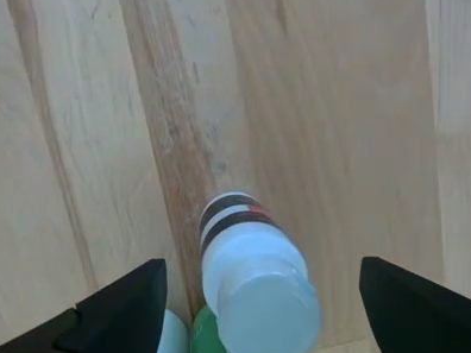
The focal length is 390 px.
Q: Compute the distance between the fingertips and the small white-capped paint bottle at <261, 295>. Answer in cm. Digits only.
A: 1.3
